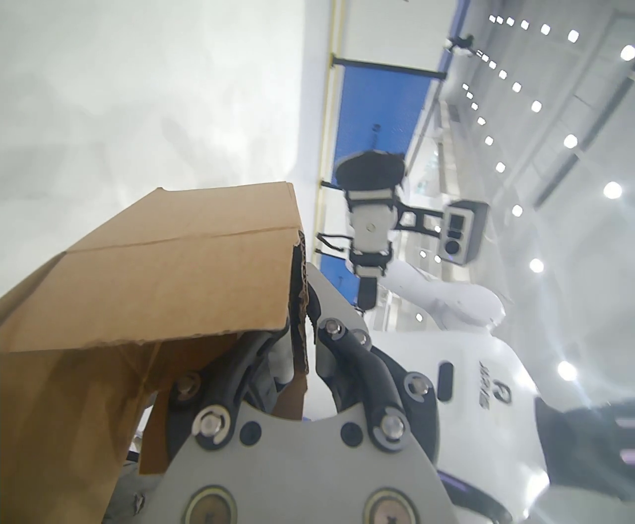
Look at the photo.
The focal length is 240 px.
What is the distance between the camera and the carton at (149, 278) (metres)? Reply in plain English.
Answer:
Estimated at 0.075 m.
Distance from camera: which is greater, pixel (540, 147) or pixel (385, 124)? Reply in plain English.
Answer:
That would be pixel (540, 147).
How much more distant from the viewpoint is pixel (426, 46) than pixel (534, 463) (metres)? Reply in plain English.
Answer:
Something like 1.771 m.
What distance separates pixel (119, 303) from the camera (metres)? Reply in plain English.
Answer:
Pixel (119, 303) sits about 0.068 m away.
